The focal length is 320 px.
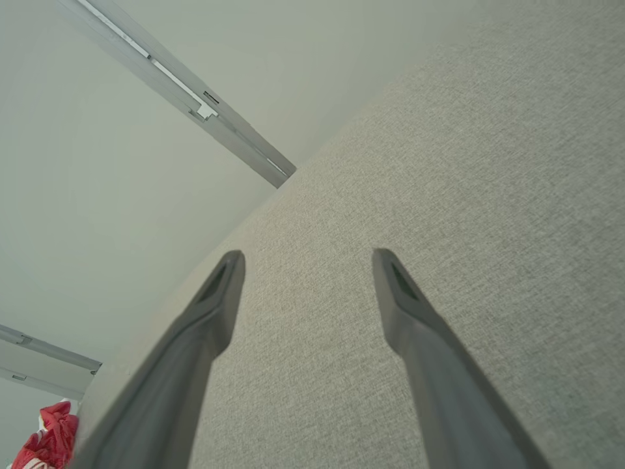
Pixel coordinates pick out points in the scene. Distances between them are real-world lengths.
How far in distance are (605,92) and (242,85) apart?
59.9 centimetres

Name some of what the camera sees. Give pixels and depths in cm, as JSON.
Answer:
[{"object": "garment", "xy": [45, 445], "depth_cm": 44.6}]

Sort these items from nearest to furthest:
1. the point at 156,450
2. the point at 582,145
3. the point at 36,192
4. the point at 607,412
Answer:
the point at 156,450, the point at 607,412, the point at 582,145, the point at 36,192

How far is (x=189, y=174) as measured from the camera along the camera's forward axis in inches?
29.00

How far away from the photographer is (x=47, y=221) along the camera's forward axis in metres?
0.749

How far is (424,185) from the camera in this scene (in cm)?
23.7

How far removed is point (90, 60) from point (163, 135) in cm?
18.3

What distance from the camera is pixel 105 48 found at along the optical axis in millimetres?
555

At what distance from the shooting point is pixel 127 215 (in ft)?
2.543

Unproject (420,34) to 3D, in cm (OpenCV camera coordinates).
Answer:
(20.9, -38.9, 62.5)

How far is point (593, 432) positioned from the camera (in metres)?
0.118

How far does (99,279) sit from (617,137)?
1067 millimetres

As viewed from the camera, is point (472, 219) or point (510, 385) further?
point (472, 219)

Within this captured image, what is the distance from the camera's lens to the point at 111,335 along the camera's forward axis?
103.9 centimetres

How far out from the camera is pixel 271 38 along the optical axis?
1.966ft

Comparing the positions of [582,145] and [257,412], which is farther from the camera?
[257,412]

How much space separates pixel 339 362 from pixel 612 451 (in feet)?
0.421

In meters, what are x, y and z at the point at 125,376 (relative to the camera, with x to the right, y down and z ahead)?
(-0.279, 0.212, 0.461)
